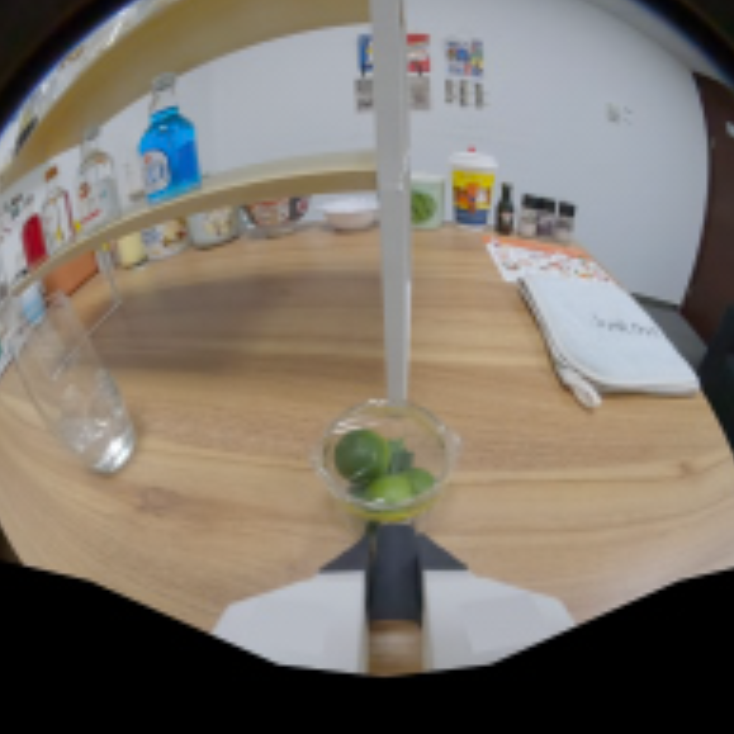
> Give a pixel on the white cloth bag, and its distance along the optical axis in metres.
(602, 332), 0.262 m
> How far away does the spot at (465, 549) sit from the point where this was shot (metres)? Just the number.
0.152
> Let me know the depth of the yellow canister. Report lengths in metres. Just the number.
0.484
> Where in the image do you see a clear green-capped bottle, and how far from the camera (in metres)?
Not in the image.
